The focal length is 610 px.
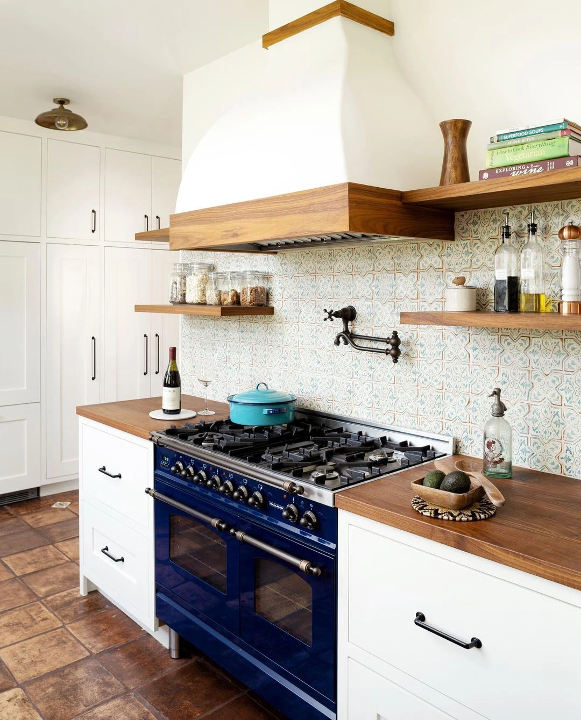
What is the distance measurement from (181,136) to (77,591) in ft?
10.6

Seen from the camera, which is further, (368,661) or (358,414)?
(358,414)

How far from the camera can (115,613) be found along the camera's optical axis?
2.85 m

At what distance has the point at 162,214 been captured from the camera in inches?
189

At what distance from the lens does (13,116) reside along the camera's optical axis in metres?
4.04

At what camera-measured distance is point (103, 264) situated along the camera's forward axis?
180 inches

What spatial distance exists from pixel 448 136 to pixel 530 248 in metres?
0.43

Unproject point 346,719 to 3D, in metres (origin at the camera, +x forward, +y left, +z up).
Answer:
(1.71, -0.16, -1.01)

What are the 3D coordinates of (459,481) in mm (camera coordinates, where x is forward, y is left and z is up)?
(1544, -429, -309)

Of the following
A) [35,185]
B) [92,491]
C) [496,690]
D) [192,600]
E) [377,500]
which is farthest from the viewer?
[35,185]

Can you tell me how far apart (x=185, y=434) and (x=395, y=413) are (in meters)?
0.82

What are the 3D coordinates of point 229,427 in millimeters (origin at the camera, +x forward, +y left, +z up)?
(2551, 254, -284)

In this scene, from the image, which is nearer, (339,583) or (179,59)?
(339,583)

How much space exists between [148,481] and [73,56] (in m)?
2.14

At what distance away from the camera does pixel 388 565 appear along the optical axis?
158 cm

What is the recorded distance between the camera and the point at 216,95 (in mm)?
3059

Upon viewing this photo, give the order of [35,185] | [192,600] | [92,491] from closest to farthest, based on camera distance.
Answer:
[192,600] < [92,491] < [35,185]

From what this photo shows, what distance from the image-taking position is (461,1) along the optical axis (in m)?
1.97

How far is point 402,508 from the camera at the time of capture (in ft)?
5.16

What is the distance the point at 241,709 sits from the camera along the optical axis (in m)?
2.19

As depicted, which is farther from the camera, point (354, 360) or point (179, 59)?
point (179, 59)

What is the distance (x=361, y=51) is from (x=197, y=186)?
0.81m

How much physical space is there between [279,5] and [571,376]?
1702 millimetres
